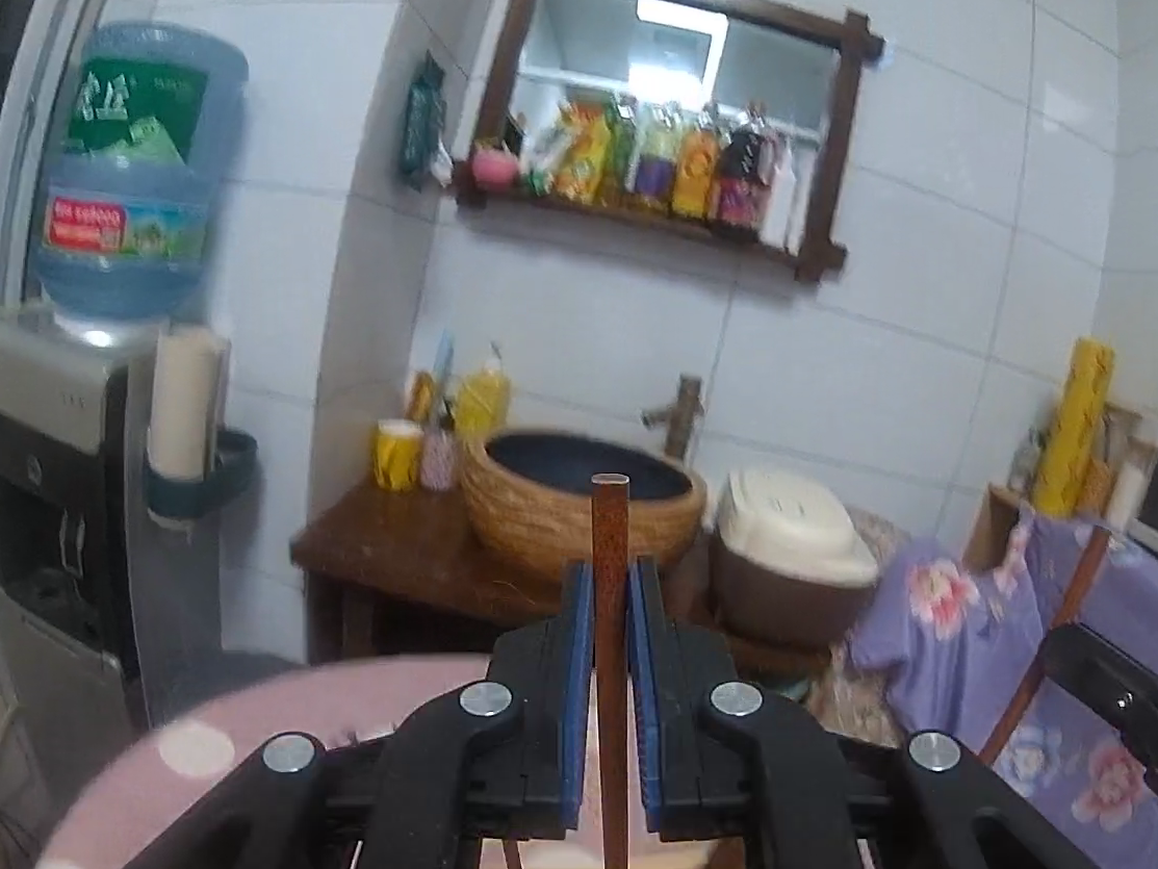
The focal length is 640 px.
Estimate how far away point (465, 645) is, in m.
0.891
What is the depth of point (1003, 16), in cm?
104.8
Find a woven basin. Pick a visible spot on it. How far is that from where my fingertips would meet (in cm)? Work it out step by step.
Where the fingertips would meet: at (609, 579), depth: about 13.1 cm
Woven basin: at (525, 483), depth: about 84.6 cm
Ahead = object depth - fingertip depth = 84.6 - 13.1 = 71.5 cm
Right of the fingertips: about -11.4 cm
Down from the fingertips: about 5.9 cm
Distance = sqrt(ahead^2 + right^2 + down^2) = sqrt(71.5^2 + (-11.4)^2 + 5.9^2) = 72.6 cm
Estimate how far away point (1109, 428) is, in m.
1.007
